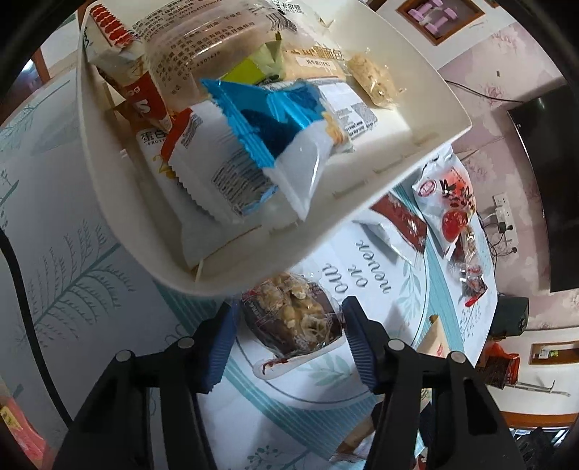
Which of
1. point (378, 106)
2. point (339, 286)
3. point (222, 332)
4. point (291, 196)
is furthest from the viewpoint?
point (378, 106)

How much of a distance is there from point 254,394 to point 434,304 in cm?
20.1

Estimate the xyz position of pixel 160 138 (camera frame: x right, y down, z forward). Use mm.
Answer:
(-69, -58, 96)

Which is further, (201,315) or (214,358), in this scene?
(201,315)

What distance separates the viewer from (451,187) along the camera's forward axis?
171mm

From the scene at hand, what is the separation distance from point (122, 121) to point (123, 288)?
0.104 metres

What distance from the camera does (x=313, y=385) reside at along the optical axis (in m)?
0.136

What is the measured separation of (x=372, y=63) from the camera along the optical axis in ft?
0.583

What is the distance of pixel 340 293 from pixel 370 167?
117 mm

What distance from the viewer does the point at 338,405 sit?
14.1cm

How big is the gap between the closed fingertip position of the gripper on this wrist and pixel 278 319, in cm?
3.2

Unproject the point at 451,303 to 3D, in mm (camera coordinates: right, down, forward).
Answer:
(202, 72, 216)

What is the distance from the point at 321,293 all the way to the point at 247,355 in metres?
0.061

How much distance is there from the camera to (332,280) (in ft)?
0.506

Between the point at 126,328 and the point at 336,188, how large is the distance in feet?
0.571

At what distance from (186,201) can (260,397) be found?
127 mm

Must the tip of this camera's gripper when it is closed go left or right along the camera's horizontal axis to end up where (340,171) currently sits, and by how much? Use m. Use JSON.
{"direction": "right", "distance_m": 0.042}

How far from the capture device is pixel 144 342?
102mm

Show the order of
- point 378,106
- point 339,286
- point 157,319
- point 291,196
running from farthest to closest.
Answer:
point 378,106, point 339,286, point 157,319, point 291,196

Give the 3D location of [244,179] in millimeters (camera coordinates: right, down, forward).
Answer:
(-17, -25, 82)

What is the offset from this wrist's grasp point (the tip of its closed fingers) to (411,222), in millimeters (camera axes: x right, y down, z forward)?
(107, -54, 41)

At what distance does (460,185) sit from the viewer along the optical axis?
17.1 cm

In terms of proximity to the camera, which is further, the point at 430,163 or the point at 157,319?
the point at 430,163

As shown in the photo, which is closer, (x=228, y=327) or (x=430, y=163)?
(x=228, y=327)

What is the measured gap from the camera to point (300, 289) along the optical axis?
0.110 m

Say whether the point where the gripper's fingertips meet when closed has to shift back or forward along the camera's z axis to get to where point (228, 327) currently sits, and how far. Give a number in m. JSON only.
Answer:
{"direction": "back", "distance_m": 0.036}

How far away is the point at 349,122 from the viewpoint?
12.3 cm
